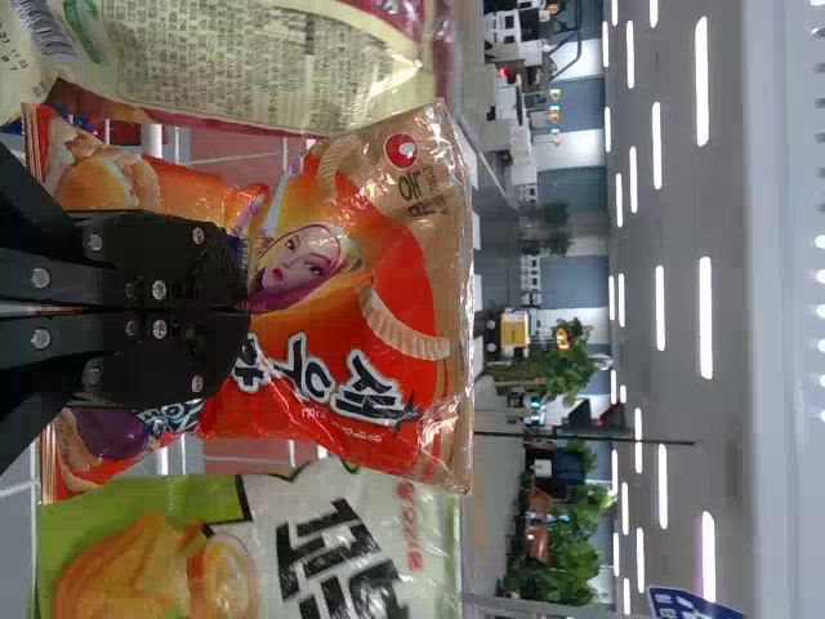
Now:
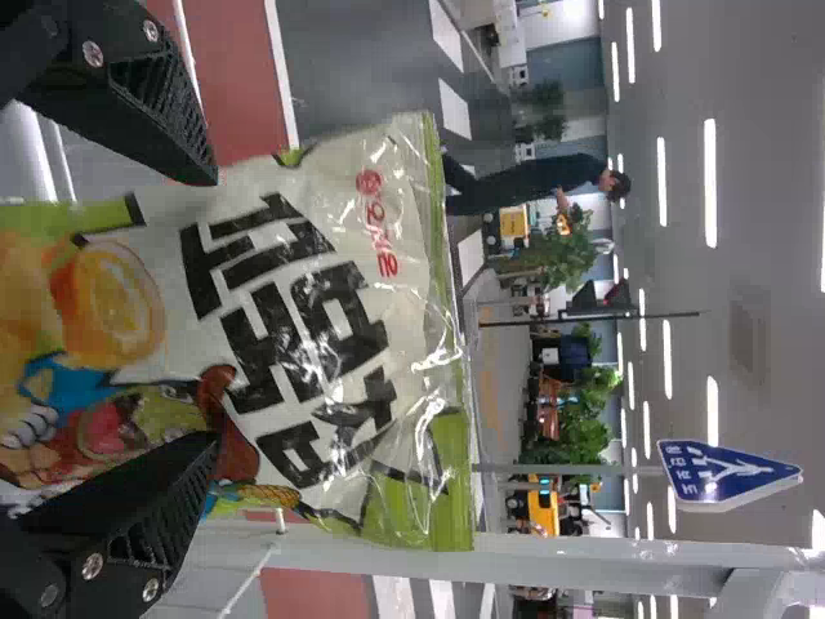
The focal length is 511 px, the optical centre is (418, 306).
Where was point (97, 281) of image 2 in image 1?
[217, 567]
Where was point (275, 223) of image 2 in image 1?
[340, 525]
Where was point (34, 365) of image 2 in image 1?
out of view
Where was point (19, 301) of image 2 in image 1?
[165, 579]
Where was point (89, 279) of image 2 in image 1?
[212, 565]
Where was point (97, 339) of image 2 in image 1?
[213, 613]
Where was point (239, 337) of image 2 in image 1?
[310, 618]
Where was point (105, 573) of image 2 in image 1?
on the gripper
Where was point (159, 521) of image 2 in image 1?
out of view
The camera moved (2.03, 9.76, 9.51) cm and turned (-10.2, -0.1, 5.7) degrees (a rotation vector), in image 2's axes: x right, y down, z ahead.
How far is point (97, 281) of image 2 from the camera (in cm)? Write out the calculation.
Same point in image 1: (217, 567)
Lens distortion: small
Without the rotation = (217, 567) rotated by (10.2, 0.1, -5.7) degrees = (253, 478)
Disparity in y = 478 - 281 = 197 px
Pixels from centre = 478 - 306 = 172 px
Depth = (focal length × move down - pixels from centre × move ahead) / disparity = (511 × 9.76 - 172 × 9.51) / 197 = (4987.36 - 1635.72) / 197 = 3351.64 / 197 = 17.0 cm
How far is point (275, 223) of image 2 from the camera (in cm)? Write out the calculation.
Same point in image 1: (340, 525)
Lens distortion: small
Without the rotation = (340, 525) rotated by (10.2, 0.1, -5.7) degrees = (362, 430)
Disparity in y = 430 - 223 = 207 px
Pixels from centre = 430 - 306 = 124 px
Depth = (focal length × move down - pixels from centre × move ahead) / disparity = (511 × 9.76 - 124 × 9.51) / 207 = (4987.36 - 1179.24) / 207 = 3808.12 / 207 = 18.4 cm
